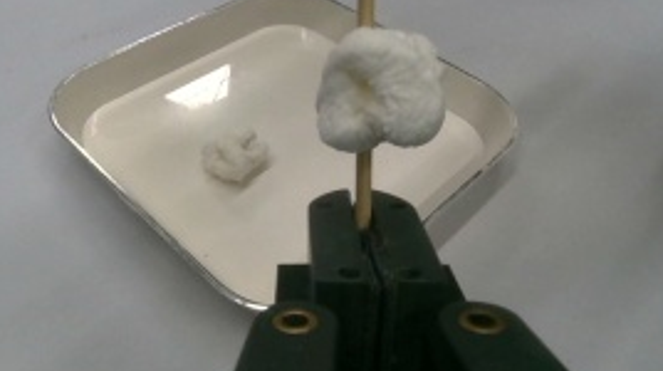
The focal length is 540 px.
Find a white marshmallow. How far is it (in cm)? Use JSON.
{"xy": [233, 152], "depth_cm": 20.2}
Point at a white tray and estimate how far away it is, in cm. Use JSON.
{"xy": [218, 75], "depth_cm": 25.4}
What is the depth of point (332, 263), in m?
0.083
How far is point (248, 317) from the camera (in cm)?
17.5
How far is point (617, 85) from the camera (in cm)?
27.4
